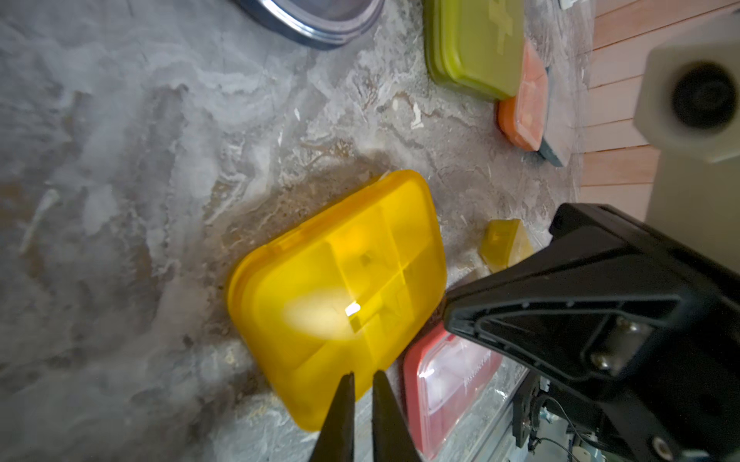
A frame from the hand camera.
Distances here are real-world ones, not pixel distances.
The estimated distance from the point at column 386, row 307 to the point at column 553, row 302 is 7.1 centimetres.
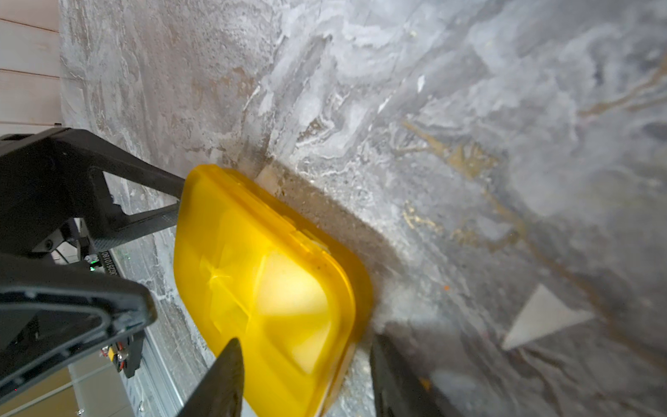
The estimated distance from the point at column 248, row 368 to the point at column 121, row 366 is 26.2 centimetres.
